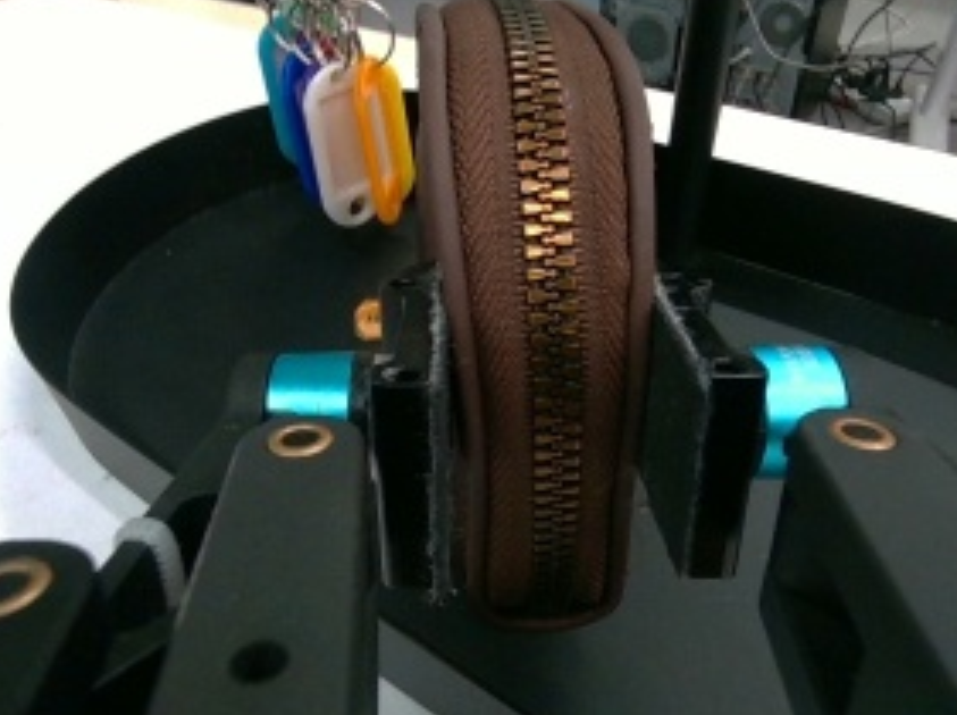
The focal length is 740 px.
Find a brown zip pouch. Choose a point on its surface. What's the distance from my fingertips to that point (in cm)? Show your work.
Where the fingertips would meet: pixel (538, 410), depth ≈ 11.2 cm
Brown zip pouch: pixel (536, 178), depth ≈ 9.3 cm
Forward = object depth - fingertip depth = 9.3 - 11.2 = -1.9 cm
Right of the fingertips ≈ -0.2 cm
Down from the fingertips ≈ -3.0 cm
Straight-line distance = sqrt(forward^2 + right^2 + down^2) = sqrt((-1.9)^2 + (-0.2)^2 + (-3.0)^2) = 3.6 cm
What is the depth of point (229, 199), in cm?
25.2
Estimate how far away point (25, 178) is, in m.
0.285
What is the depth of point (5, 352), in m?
0.208
